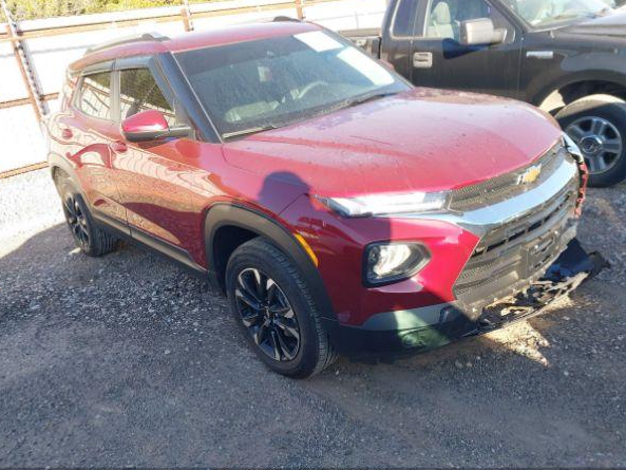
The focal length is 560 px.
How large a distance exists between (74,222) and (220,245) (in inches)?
104

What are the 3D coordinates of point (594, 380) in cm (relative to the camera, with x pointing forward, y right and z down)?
(288, 142, 74)

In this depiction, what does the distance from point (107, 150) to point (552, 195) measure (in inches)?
115

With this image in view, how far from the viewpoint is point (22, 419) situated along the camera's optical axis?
3202 millimetres

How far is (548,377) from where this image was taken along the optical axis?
2942 mm

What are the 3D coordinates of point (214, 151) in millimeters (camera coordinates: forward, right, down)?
(3082, -539, -457)

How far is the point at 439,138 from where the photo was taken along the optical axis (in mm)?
2787

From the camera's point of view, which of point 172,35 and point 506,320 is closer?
point 506,320

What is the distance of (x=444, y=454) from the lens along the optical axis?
258cm

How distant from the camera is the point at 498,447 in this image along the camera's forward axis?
258 cm

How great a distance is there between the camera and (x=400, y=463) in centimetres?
257

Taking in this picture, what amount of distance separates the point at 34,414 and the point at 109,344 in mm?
676

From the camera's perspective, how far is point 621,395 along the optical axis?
2.77 meters

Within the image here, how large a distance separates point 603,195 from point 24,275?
5139mm

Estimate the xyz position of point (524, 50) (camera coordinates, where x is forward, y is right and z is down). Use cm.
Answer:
(498, 186, -163)

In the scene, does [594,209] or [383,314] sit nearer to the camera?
[383,314]

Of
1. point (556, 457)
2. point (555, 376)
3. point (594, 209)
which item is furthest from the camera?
point (594, 209)

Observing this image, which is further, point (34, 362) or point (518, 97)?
point (518, 97)

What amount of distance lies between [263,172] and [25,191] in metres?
5.66

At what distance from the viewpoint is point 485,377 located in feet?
9.89

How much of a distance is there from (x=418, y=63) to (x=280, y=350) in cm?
369

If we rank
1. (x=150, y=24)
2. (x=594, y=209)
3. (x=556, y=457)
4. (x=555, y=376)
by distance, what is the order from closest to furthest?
(x=556, y=457)
(x=555, y=376)
(x=594, y=209)
(x=150, y=24)

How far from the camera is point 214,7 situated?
32.3 ft
